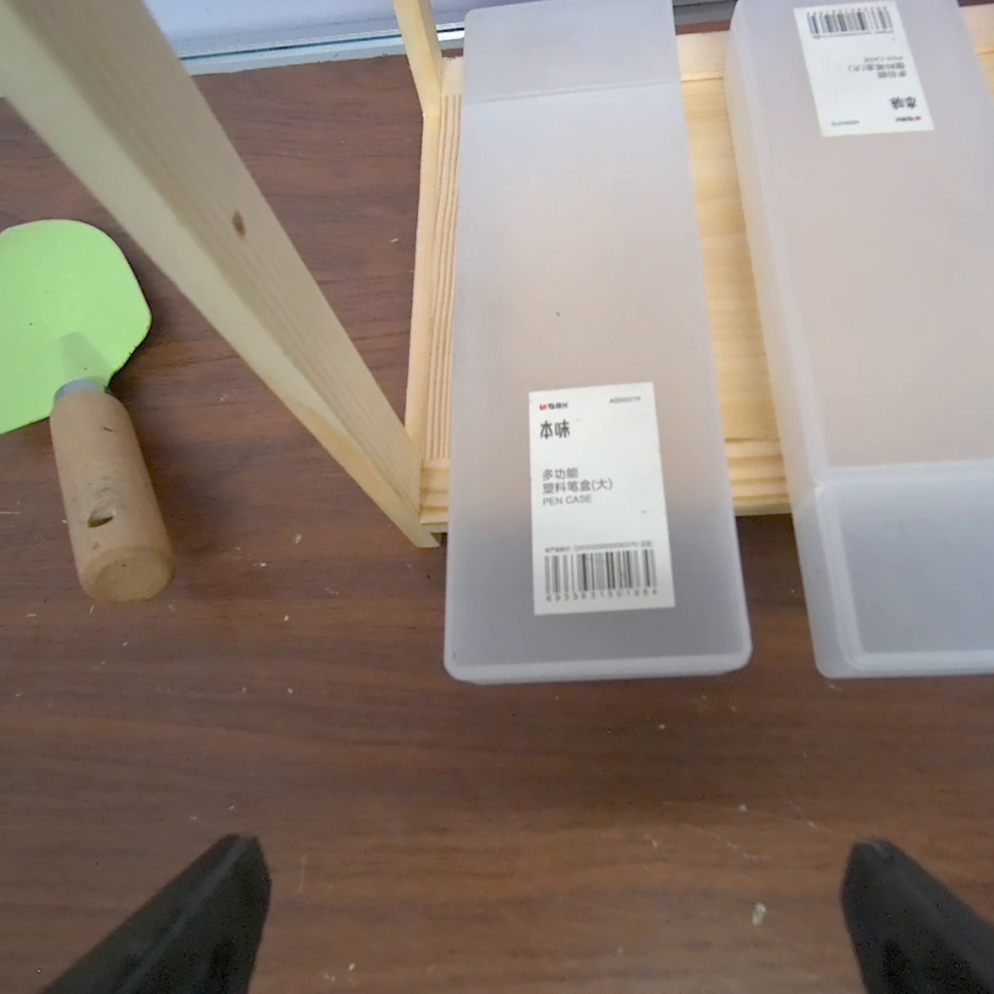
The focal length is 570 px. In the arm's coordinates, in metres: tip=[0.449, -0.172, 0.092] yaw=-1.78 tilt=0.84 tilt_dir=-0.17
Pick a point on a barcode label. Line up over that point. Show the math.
Barcode label: at (827, 20)
Going straight down, the gripper lands at: (570, 805)
Gap right in the image: about 0.087 m
Gap up in the image: about 0.222 m
Image right, in the arm's axes = (cos(yaw), sin(yaw)) = (cos(-1.78), sin(-1.78)) = (-0.208, -0.978)
Image up, in the arm's axes = (-sin(yaw), cos(yaw)) = (0.978, -0.208)
Move = gap right * image right + gap up * image up = 0.087 * (-0.208, -0.978) + 0.222 * (0.978, -0.208) = (0.199, -0.131) m
New position = tip + move = (0.449, -0.172) + (0.199, -0.131) = (0.648, -0.303) m
Length of the move = sqrt(0.199^2 + (-0.131)^2) = 0.238 m
Lined up to begin with (within 0.02 m)? 0.238 >= 0.02, so no
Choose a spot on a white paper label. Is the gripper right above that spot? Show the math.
White paper label: at (600, 549)
Going straight down, the gripper lands at: (570, 805)
Gap right in the image: about 0.009 m
Gap up in the image: about 0.055 m
Image right, in the arm's axes = (cos(yaw), sin(yaw)) = (cos(-1.78), sin(-1.78)) = (-0.208, -0.978)
Image up, in the arm's axes = (-sin(yaw), cos(yaw)) = (0.978, -0.208)
Move = gap right * image right + gap up * image up = 0.009 * (-0.208, -0.978) + 0.055 * (0.978, -0.208) = (0.052, -0.020) m
New position = tip + move = (0.449, -0.172) + (0.052, -0.020) = (0.501, -0.192) m
Length of the move = sqrt(0.052^2 + (-0.020)^2) = 0.056 m
Lined up (within 0.02 m)? 0.056 >= 0.02, so no
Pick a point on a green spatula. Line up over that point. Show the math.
Green spatula: at (44, 315)
Going straight down, the gripper lands at: (570, 805)
Gap right in the image: about -0.208 m
Gap up in the image: about 0.165 m
Image right, in the arm's axes = (cos(yaw), sin(yaw)) = (cos(-1.78), sin(-1.78)) = (-0.208, -0.978)
Image up, in the arm's axes = (-sin(yaw), cos(yaw)) = (0.978, -0.208)
Move = gap right * image right + gap up * image up = -0.208 * (-0.208, -0.978) + 0.165 * (0.978, -0.208) = (0.205, 0.169) m
New position = tip + move = (0.449, -0.172) + (0.205, 0.169) = (0.654, -0.003) m
Length of the move = sqrt(0.205^2 + 0.169^2) = 0.266 m
Lined up to begin with (within 0.02 m)? 0.266 >= 0.02, so no
